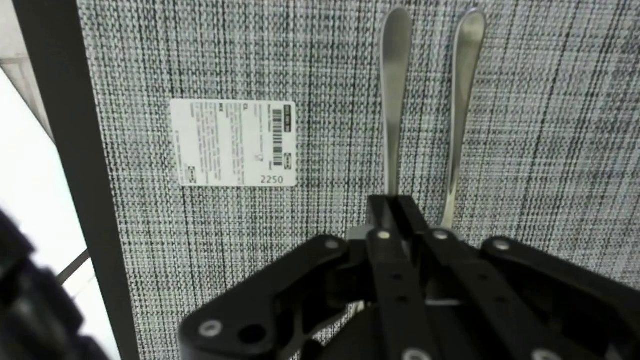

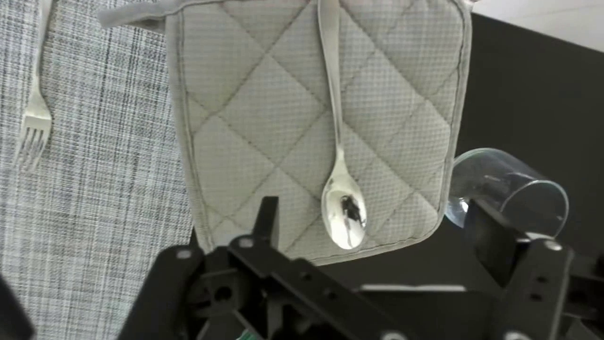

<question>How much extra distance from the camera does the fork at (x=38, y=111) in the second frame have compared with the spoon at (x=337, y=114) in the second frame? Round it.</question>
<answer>Approx. 7 centimeters.</answer>
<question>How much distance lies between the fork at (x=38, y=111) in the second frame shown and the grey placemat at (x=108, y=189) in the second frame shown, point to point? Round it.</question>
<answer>Approx. 9 centimeters.</answer>
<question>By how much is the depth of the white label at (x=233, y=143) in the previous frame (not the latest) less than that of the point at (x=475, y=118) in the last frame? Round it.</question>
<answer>19 centimeters.</answer>
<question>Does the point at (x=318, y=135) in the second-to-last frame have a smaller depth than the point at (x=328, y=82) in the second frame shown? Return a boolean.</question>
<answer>True</answer>
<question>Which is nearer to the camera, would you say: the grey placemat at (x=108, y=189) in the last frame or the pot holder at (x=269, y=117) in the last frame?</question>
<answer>The pot holder.</answer>
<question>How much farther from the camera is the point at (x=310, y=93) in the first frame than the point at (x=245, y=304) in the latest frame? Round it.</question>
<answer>6 centimeters.</answer>
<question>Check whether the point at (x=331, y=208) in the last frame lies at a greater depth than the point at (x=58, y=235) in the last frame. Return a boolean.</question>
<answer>False</answer>
